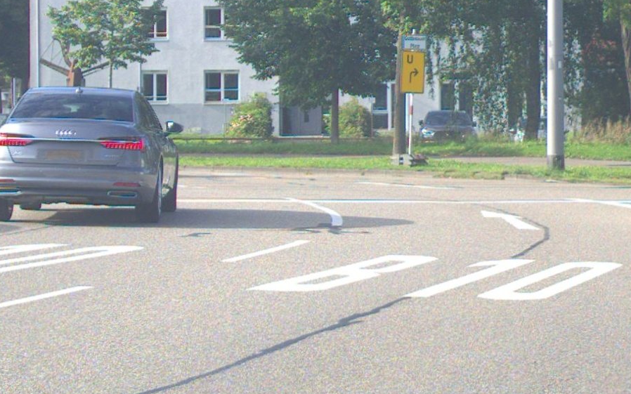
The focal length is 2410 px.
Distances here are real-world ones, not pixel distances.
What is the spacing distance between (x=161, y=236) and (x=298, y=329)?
9.09m

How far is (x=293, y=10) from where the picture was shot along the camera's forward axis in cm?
6730

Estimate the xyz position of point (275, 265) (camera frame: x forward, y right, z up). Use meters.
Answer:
(20.01, -0.33, -0.56)

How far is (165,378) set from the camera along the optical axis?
12.5 m

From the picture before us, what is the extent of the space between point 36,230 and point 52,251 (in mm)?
3607

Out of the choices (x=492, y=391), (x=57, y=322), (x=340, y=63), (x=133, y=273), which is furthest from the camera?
(x=340, y=63)

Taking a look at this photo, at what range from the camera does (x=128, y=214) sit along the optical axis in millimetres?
24595

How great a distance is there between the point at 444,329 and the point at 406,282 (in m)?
3.56

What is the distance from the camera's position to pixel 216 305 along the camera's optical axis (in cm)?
1637

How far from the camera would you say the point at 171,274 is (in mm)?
18629

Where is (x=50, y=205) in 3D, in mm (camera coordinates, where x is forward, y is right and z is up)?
(25483, -2801, -88)

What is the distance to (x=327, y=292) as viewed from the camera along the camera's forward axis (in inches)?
685

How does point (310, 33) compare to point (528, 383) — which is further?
point (310, 33)

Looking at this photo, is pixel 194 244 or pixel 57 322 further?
pixel 194 244

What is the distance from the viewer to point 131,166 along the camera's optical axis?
24.7 m

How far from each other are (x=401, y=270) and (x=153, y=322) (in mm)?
4739

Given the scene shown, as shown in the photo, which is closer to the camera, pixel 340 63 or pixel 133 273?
pixel 133 273

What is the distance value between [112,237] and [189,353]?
9975 millimetres

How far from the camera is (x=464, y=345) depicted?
556 inches

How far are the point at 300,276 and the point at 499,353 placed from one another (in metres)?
5.32

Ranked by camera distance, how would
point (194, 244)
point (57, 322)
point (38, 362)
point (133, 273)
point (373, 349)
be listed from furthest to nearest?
1. point (194, 244)
2. point (133, 273)
3. point (57, 322)
4. point (373, 349)
5. point (38, 362)

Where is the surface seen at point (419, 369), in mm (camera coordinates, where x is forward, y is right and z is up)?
(12915, 556, -916)

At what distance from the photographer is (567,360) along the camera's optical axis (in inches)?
516
